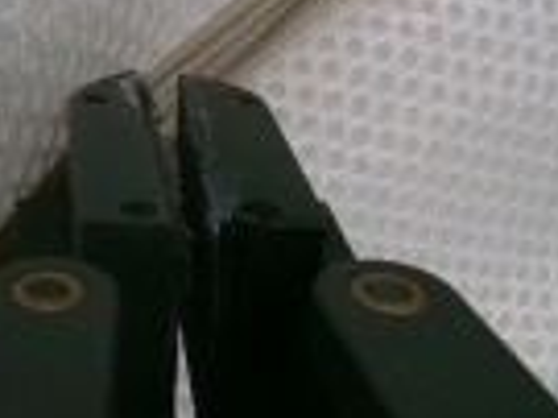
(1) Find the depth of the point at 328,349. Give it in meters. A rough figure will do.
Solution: 0.07 meters
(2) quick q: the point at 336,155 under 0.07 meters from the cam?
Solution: nope
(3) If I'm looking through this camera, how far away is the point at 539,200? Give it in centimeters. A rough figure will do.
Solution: 16 centimeters
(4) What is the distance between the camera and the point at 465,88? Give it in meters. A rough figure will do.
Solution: 0.14 meters
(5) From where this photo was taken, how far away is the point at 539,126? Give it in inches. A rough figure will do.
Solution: 6 inches
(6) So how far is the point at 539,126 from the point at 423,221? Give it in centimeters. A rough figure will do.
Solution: 3 centimeters
